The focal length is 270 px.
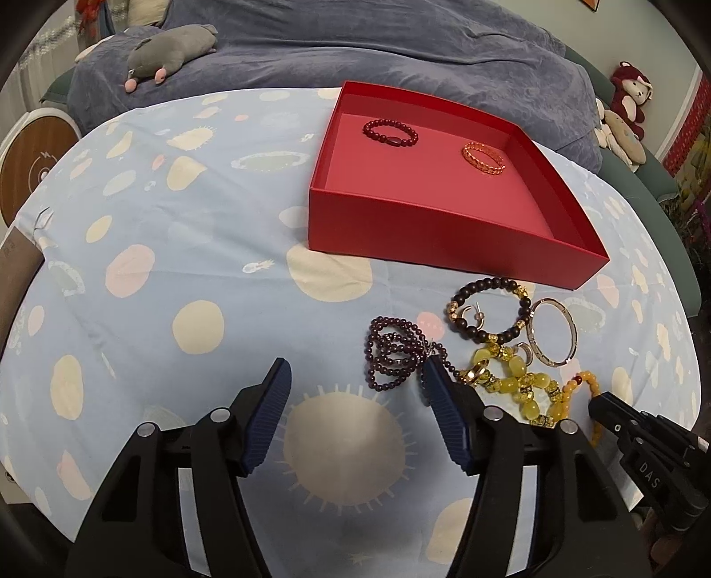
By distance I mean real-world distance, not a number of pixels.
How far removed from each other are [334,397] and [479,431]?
0.079 metres

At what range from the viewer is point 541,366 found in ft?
0.507

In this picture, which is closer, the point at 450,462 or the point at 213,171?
the point at 450,462

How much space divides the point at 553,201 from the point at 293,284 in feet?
0.904

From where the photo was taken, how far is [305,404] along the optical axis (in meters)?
0.127

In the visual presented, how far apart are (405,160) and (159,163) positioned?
0.258 meters

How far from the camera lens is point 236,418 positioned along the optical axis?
0.073 meters

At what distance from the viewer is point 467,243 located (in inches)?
6.27

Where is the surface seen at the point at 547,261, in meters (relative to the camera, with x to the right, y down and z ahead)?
(0.141, -0.020, 0.166)

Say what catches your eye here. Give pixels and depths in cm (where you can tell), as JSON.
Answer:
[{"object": "grey plush toy", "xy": [171, 49]}, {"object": "dark purple bead strand", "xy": [393, 351]}, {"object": "dark red bracelet", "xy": [391, 132]}, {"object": "orange-gold bracelet", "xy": [483, 158]}, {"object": "red tray", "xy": [445, 227], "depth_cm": 14.9}]

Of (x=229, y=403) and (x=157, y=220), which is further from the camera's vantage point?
(x=157, y=220)

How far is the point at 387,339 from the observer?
0.491ft

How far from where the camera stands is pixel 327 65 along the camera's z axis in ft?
2.025

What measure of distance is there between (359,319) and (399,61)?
99.7 cm

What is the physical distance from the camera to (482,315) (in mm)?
165

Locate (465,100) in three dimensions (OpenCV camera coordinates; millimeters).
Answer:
(351, -606, 678)

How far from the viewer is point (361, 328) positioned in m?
0.154

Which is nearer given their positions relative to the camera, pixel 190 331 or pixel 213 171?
pixel 190 331
